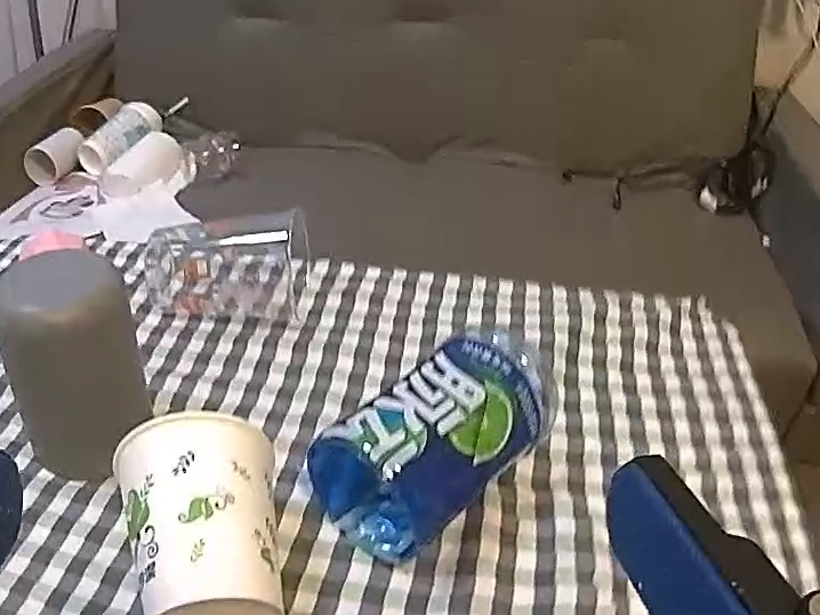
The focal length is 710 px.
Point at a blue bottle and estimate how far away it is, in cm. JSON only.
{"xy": [410, 460], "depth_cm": 26.3}
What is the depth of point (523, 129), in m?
1.121
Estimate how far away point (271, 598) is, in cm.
23.5
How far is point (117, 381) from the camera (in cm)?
32.0
